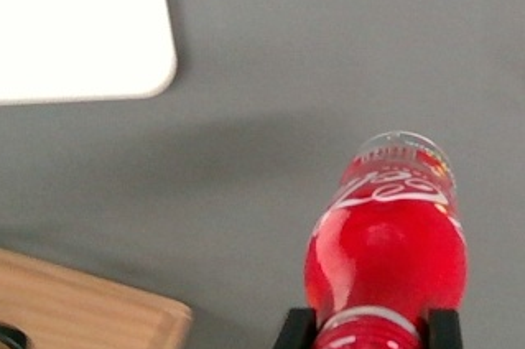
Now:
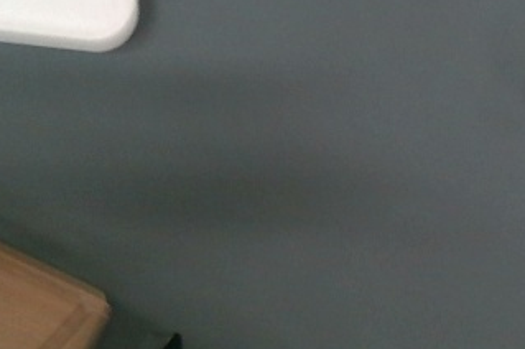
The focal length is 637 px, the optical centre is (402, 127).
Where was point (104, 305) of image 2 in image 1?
[186, 309]
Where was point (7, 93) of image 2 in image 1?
[74, 143]
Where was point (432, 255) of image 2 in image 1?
[460, 225]
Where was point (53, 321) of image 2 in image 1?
[148, 330]
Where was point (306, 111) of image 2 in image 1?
[335, 119]
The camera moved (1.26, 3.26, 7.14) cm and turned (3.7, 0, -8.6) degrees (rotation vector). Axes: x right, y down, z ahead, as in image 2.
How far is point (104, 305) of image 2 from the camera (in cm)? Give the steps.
In image 1: (186, 309)
Lens distortion: small
With the camera's turn undone = (186, 309) rotated by (-3.7, 0, 8.6) degrees = (153, 319)
Parallax in x = 153 - 104 = 49 px
Pixels from centre = 153 - 402 = -249 px
Depth = (focal length * move right - pixels from centre * move ahead) / parallax = (637 * 1.26 - (-249) * 7.14) / 49 = (802.62 - (-1777.86)) / 49 = 2580.48 / 49 = 52.7 cm
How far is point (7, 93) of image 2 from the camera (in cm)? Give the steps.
In image 1: (74, 143)
Lens distortion: too large to triangulate
Depth: about 48.1 cm
